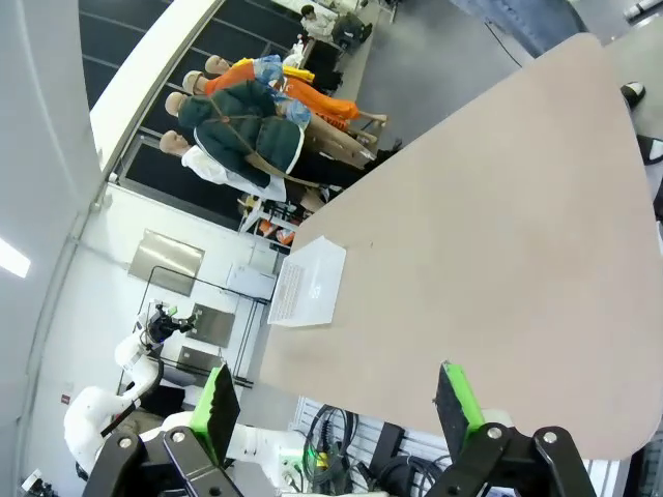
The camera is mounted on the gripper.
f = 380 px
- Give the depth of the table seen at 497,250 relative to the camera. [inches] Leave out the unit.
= 19.6
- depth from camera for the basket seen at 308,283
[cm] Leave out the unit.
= 109.5
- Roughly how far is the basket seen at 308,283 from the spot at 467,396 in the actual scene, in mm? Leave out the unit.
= 993
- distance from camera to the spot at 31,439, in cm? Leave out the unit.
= 294.0
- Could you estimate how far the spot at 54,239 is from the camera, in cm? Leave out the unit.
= 305.0
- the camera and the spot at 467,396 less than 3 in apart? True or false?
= false
